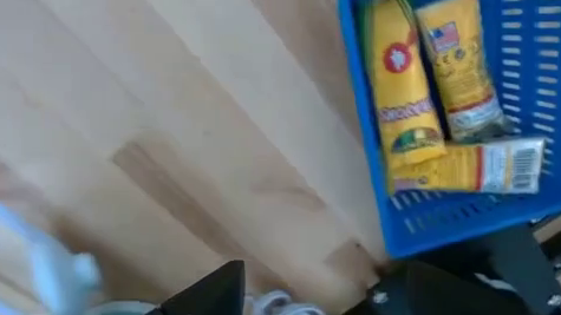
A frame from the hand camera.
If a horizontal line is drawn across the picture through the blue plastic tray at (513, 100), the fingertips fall below it.
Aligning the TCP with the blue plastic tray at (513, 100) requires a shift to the right.
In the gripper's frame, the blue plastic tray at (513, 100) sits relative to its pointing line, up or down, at 3.7 centimetres up.
